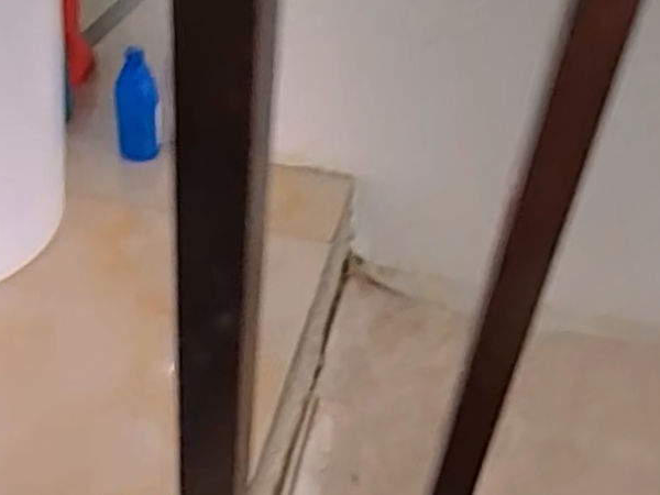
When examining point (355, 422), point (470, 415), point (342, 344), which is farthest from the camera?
point (342, 344)

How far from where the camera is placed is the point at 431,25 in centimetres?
111.5

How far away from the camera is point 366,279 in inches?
56.23

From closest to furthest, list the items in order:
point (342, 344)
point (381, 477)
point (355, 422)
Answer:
point (381, 477)
point (355, 422)
point (342, 344)

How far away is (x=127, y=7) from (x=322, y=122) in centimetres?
66.4

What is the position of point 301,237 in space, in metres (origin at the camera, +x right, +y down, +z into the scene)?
(-0.040, -0.015, 1.184)

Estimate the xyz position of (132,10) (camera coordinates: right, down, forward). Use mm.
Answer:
(-414, -498, 1724)

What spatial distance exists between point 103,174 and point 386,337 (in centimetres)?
51.9

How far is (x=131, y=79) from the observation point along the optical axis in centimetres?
124.4

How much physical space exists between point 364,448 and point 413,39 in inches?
22.72

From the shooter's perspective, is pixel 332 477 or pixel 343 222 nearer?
pixel 332 477

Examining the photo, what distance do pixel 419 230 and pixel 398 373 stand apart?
9.51 inches

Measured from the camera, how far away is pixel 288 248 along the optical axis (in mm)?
1137

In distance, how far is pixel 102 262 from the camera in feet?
3.730

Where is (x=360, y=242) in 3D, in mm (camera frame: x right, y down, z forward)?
(51, -8, 1416)

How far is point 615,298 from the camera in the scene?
1.299m

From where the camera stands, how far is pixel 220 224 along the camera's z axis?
0.415 meters

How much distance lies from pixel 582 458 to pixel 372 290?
42.4 centimetres

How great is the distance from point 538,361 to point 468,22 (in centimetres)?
51.5

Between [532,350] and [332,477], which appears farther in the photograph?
[532,350]

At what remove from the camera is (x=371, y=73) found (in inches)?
46.52

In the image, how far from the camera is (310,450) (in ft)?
3.780

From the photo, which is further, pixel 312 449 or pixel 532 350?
pixel 532 350
